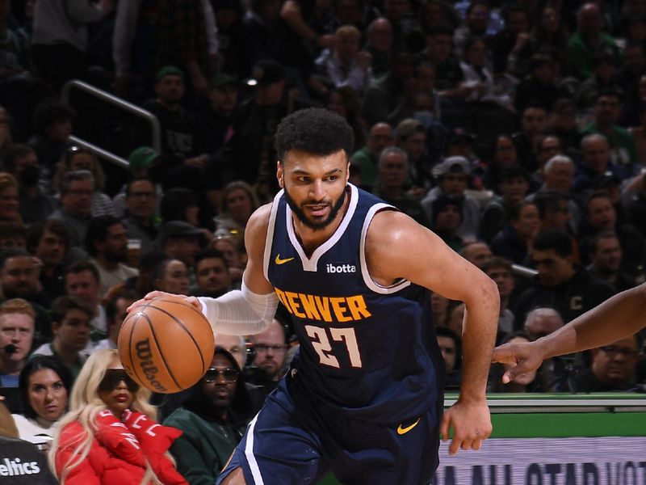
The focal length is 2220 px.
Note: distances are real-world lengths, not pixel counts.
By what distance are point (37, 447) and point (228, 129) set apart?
11.8 meters

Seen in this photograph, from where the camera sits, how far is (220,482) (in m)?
7.69

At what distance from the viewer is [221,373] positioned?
10.2 meters

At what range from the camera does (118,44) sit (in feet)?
70.9

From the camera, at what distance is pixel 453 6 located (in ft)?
89.7

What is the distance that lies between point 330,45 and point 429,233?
16436 mm

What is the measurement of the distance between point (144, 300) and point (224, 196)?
9151mm

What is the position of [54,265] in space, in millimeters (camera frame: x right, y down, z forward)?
(-1814, 156, 14977)

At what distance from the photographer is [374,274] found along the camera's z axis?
7266 mm

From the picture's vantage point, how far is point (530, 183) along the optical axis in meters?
20.5

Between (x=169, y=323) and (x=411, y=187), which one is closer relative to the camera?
(x=169, y=323)

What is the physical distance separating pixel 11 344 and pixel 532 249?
6.28 m

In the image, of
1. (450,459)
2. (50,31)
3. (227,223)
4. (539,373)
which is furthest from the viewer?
(50,31)

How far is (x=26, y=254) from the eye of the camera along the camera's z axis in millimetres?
13750

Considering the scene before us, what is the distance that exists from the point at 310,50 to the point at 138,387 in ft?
46.6

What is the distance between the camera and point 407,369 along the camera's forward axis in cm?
762

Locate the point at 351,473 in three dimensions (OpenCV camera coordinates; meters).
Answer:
(0.10, 0.81, 7.77)

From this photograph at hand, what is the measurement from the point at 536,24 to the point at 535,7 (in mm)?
537

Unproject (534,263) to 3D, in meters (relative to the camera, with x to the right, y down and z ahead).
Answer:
(1.62, 0.16, 17.03)

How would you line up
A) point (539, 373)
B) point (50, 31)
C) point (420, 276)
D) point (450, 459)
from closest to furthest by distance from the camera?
1. point (420, 276)
2. point (450, 459)
3. point (539, 373)
4. point (50, 31)

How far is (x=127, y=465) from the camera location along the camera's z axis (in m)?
9.30

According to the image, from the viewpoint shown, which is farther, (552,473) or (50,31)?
(50,31)

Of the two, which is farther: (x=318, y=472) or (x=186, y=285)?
(x=186, y=285)
